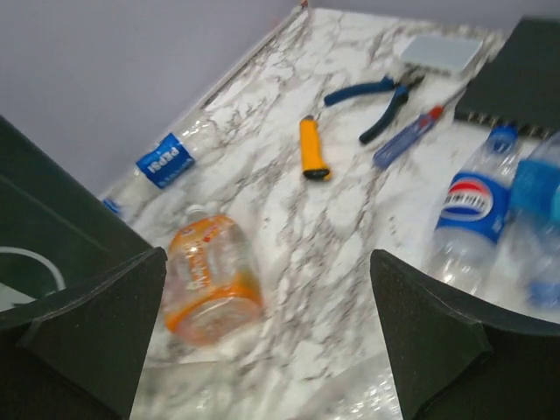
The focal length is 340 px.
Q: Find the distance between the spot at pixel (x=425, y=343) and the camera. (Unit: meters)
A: Approximately 0.092 m.
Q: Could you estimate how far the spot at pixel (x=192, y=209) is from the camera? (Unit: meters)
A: Approximately 0.494 m.
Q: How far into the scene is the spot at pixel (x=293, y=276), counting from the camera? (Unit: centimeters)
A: Approximately 42.3 cm.
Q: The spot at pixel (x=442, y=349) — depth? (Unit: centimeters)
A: Approximately 8.2 cm.
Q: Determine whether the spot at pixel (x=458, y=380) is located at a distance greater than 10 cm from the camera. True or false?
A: False.
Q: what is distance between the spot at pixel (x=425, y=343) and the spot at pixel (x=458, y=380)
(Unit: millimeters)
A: Approximately 17 mm.
